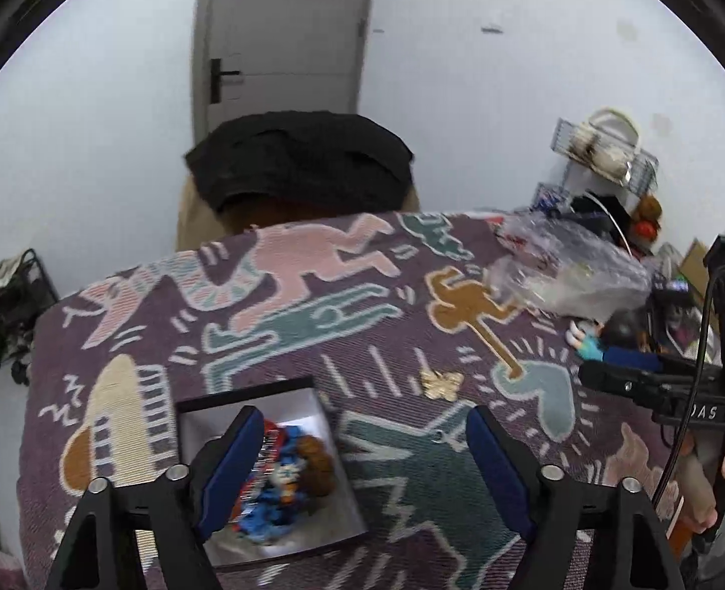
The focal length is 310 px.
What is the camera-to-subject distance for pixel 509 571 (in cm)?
13.8

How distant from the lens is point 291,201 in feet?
1.917

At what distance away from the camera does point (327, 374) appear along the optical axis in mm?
274

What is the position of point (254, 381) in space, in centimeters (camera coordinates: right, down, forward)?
(-9.8, 7.7, 25.9)

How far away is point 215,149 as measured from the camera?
0.501 meters

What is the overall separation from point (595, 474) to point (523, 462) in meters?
0.238

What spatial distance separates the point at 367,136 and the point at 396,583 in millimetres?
709

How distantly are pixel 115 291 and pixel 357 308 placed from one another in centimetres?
31.5

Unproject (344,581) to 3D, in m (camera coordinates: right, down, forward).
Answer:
(-0.012, 0.187, 0.137)

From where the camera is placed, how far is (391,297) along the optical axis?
0.370m

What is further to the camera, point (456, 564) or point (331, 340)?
point (331, 340)

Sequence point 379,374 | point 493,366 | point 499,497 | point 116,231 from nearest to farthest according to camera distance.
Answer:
point 499,497
point 379,374
point 493,366
point 116,231

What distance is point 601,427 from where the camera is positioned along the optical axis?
0.787 ft

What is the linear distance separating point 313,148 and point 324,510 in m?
0.603

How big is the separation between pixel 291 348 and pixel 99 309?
268 mm

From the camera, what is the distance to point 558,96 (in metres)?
0.633

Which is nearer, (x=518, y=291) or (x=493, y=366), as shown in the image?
(x=493, y=366)

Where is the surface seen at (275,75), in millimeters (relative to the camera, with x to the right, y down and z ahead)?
(-420, -1092, 1197)

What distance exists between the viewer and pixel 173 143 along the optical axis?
3.748ft

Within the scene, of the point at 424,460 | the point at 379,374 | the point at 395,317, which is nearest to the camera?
the point at 424,460

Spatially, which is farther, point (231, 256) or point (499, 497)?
point (231, 256)

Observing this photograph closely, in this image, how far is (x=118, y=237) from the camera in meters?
1.218

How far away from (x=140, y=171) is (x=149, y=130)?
0.690 feet
